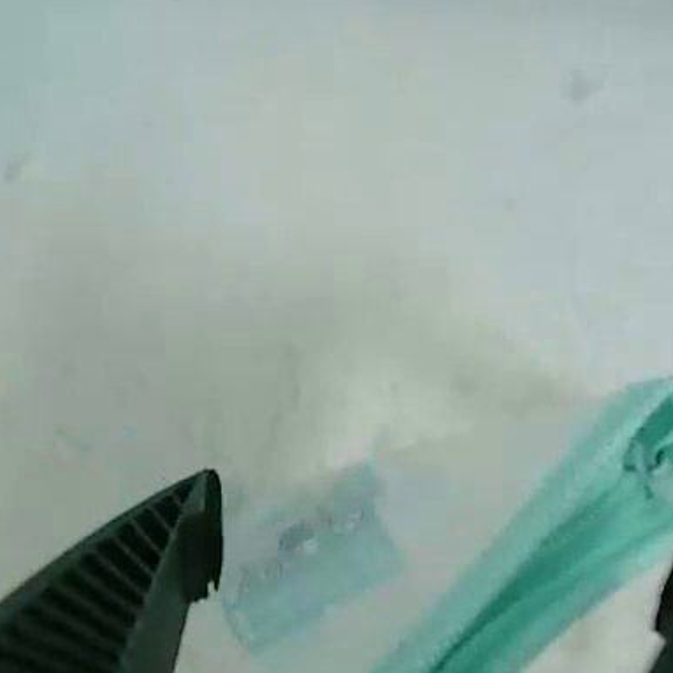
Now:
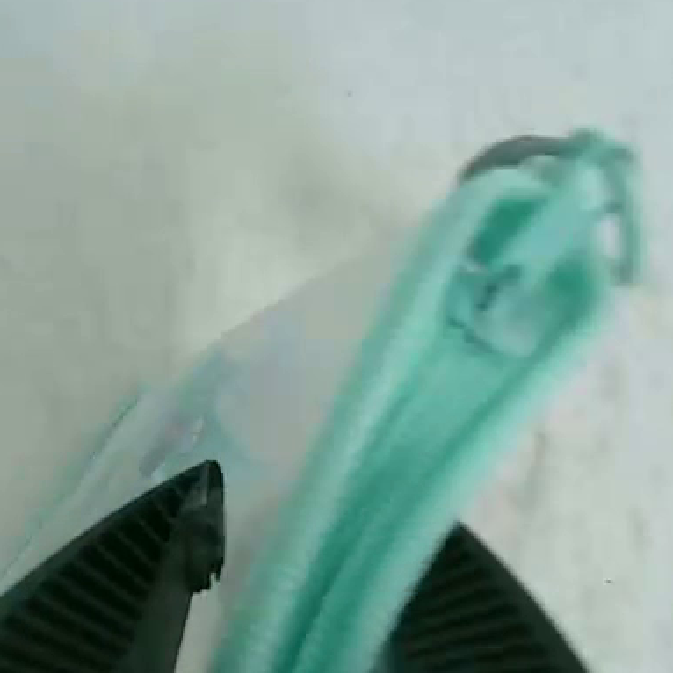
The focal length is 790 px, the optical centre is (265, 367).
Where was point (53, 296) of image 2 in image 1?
[210, 429]
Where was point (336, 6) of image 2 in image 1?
[459, 249]
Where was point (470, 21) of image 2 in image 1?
[560, 271]
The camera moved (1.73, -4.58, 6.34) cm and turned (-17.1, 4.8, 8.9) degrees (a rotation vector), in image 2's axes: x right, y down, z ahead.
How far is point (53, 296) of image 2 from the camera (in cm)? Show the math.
Same point in image 1: (210, 429)
Lens distortion: small
With the camera's turn undone = (210, 429) rotated by (17.1, -4.8, -8.9) degrees = (133, 204)
Disparity in y = 204 - 296 = -92 px
Pixels from centre = 204 - 367 = -163 px
Depth = (focal length · move down - pixels from centre · move ahead) / disparity = (790 · (-4.58) - (-163) · 6.34) / (-92) = (-3618.2 - (-1033.42)) / (-92) = -2584.78 / (-92) = 28.1 cm
